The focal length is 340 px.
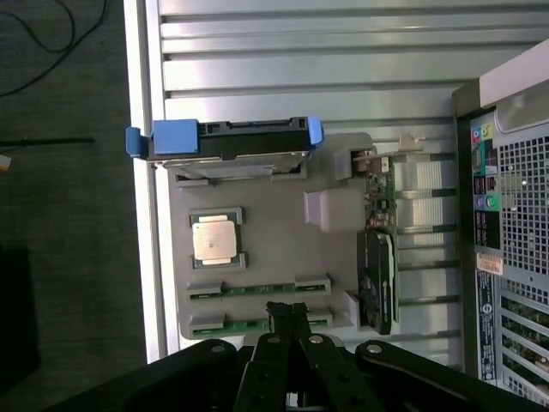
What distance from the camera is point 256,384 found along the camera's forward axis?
0.262ft

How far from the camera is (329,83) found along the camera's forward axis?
0.365 m

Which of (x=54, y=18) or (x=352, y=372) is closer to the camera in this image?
(x=352, y=372)

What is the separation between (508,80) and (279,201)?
0.228 meters

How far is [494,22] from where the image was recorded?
1.207 feet

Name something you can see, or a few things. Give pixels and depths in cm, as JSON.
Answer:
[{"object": "matt grey plastic tray", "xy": [274, 236], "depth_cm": 35.8}, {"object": "processor", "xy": [213, 241], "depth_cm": 34.3}, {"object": "ram", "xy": [236, 324], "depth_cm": 35.1}]

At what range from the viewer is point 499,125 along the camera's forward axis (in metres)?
0.312

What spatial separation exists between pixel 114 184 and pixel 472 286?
1156 mm

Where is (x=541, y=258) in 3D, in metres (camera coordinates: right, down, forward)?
(0.219, 0.040, 0.272)

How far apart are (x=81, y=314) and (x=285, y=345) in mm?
1340

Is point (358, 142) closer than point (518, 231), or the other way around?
point (518, 231)

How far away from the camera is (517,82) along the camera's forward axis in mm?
267

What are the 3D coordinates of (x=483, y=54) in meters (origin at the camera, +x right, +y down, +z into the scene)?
(0.231, -0.172, 0.368)

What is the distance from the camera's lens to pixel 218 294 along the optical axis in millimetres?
336

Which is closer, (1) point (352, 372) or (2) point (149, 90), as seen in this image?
(1) point (352, 372)

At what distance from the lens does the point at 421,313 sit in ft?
1.229

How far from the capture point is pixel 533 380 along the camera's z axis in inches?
12.26

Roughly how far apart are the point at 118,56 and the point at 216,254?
115.4cm
